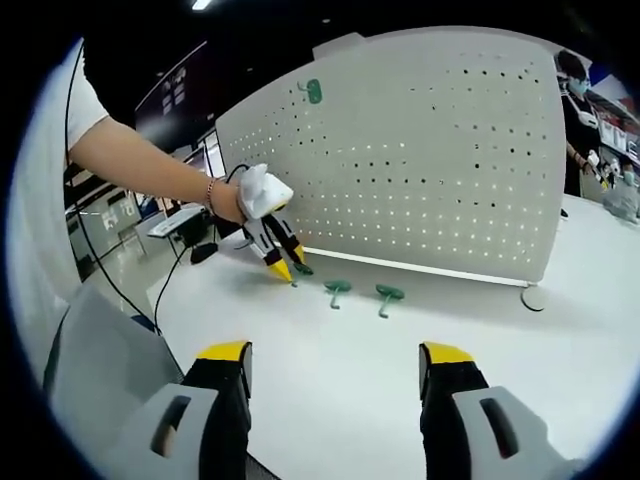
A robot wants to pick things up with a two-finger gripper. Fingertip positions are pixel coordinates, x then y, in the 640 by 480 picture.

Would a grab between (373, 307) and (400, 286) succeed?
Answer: Yes

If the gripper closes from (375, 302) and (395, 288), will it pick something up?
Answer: Yes

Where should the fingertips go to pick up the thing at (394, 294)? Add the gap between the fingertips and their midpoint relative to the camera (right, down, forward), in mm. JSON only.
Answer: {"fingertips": [[369, 301], [406, 287]], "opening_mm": 62, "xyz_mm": [83, 71, 301]}

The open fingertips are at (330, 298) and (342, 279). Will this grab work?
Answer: Yes

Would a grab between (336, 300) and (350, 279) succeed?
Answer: Yes

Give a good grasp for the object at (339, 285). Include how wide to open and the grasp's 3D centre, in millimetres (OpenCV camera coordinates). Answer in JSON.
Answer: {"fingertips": [[337, 299], [349, 280]], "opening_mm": 50, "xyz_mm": [18, 68, 332]}

